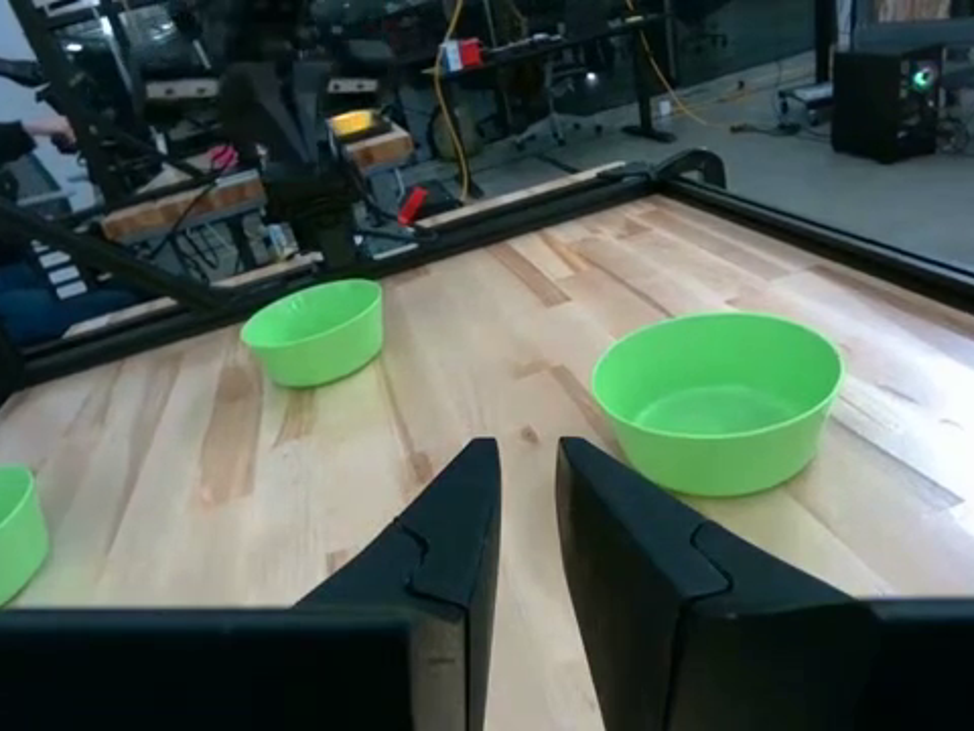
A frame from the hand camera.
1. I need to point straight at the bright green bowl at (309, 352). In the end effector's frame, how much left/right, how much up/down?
left by 5.4 inches / down by 4.4 inches
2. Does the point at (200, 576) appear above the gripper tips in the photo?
no
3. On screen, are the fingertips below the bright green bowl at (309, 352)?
yes
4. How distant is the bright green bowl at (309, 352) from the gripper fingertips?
approx 16.1 inches
